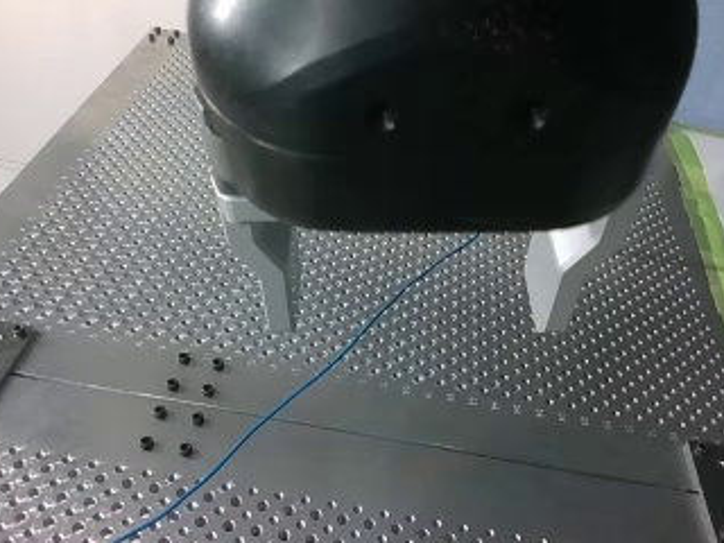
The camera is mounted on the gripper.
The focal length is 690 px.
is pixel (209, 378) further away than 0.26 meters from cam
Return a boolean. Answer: true
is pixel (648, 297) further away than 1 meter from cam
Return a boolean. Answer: false
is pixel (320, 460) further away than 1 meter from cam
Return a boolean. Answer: false
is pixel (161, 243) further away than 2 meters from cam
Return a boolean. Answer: false
